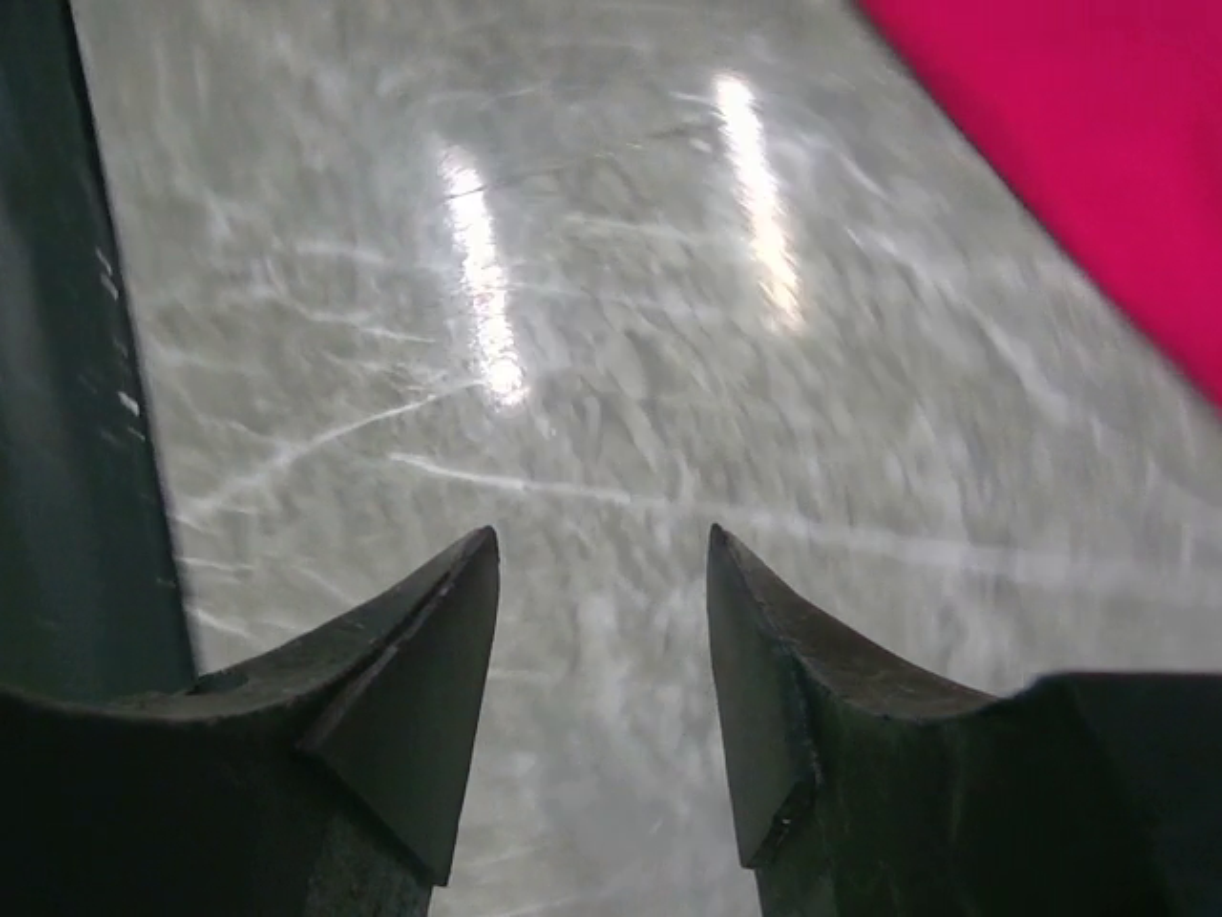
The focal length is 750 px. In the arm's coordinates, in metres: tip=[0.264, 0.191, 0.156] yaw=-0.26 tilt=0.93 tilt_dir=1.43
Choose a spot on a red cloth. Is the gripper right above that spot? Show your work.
Red cloth: pixel (1089, 100)
Going straight down, the gripper lands at: (675, 517)
Gap right in the picture ≈ 0.151 m
Gap up in the picture ≈ 0.150 m
Picture right, in the arm's axes = (cos(yaw), sin(yaw)) = (cos(-0.26), sin(-0.26)) = (0.966, -0.257)
Picture up, in the arm's axes = (-sin(yaw), cos(yaw)) = (0.257, 0.966)
Move = gap right × picture right + gap up × picture up = 0.151 × (0.966, -0.257) + 0.150 × (0.257, 0.966) = (0.184, 0.106) m
Target = tip + move = (0.264, 0.191) + (0.184, 0.106) = (0.448, 0.297) m
Distance to move = √(0.184² + 0.106²) = 0.212 m
Lined up (within 0.02 m)? 0.212 ≥ 0.02, so no
